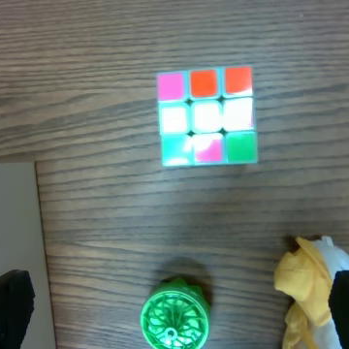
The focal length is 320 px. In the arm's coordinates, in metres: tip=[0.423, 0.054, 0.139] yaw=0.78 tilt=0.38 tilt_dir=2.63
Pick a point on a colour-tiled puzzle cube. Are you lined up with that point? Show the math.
Colour-tiled puzzle cube: at (206, 117)
Going straight down, the gripper lands at: (198, 207)
Offset right in the picture ≈ 0.006 m
Offset up in the picture ≈ 0.062 m
Picture right, in the arm's axes = (cos(yaw), sin(yaw)) = (cos(0.78), sin(0.78)) = (0.711, 0.703)
Picture up, in the arm's axes = (-sin(yaw), cos(yaw)) = (-0.703, 0.711)
Move = offset right * picture right + offset up * picture up = 0.006 * (0.711, 0.703) + 0.062 * (-0.703, 0.711) = (-0.039, 0.048) m
Target = tip + move = (0.423, 0.054) + (-0.039, 0.048) = (0.384, 0.102) m
Distance to move = sqrt((-0.039)^2 + 0.048^2) = 0.062 m
Lined up (within 0.02 m)? 0.062 >= 0.02, so no
